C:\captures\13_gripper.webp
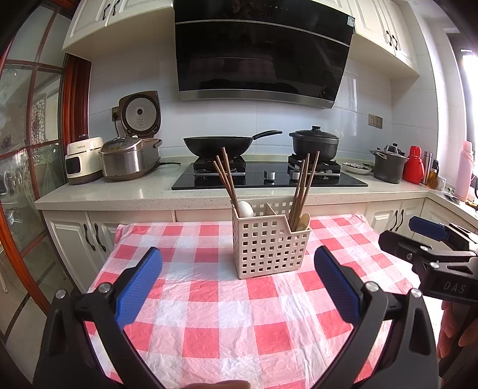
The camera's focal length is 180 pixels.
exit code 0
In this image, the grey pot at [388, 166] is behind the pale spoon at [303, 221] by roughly 37.5 cm.
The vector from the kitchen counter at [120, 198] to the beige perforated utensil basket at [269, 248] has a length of 50.9 cm.
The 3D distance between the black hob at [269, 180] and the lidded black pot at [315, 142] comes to 28.4 cm.
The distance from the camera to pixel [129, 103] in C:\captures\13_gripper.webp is 80.8 cm.
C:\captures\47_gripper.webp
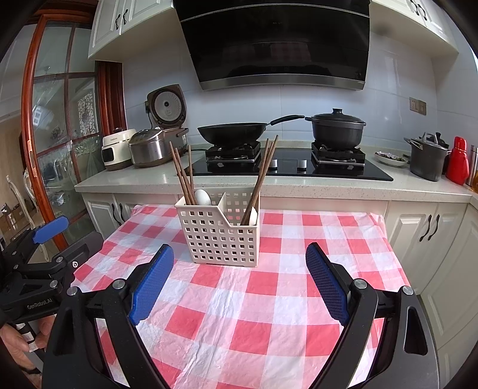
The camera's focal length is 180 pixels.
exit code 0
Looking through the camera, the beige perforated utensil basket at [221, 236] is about 33.7 cm away.
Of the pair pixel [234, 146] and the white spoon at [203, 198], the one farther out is pixel [234, 146].
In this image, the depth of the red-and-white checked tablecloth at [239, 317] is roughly 26.0 cm.
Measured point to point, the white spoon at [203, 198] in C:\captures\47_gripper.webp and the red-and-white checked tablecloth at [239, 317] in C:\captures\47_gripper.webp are 24.2 cm apart.
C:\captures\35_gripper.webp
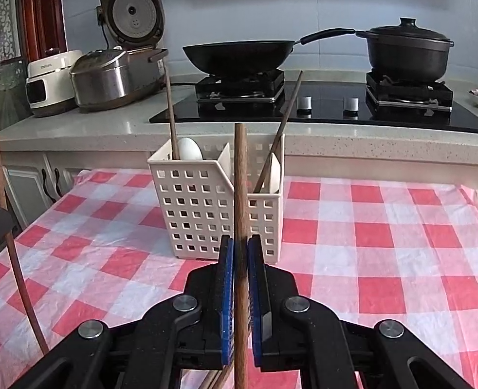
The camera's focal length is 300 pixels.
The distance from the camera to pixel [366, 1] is 81.6 cm.
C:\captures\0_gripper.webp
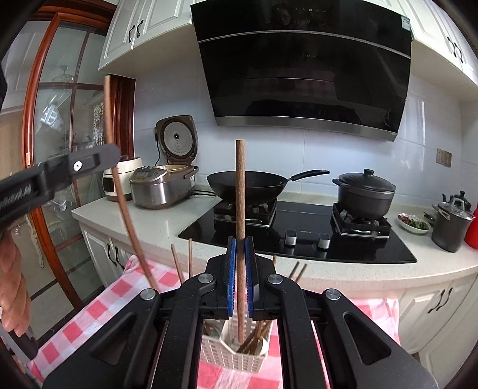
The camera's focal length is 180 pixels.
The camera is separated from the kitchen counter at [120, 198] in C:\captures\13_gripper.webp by 53.4 cm.
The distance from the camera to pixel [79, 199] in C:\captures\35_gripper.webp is 57.1 cm.
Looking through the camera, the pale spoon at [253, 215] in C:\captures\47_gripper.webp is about 31.3 cm away.
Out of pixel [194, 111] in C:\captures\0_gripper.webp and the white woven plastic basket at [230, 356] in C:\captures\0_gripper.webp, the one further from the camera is pixel [194, 111] in C:\captures\0_gripper.webp.
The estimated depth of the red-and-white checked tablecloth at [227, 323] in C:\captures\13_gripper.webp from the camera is 25.7 cm.
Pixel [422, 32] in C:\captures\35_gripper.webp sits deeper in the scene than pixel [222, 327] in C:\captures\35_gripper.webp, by 47.1 cm.
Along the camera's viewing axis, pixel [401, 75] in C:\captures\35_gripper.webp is 61.4 cm out.
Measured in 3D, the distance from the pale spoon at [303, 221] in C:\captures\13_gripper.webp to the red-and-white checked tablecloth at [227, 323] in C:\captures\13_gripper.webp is 23.8 cm.
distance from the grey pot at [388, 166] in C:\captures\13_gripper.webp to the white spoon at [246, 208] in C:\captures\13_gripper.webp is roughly 87.5 cm
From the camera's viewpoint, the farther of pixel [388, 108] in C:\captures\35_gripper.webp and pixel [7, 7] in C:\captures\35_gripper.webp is pixel [7, 7] in C:\captures\35_gripper.webp.
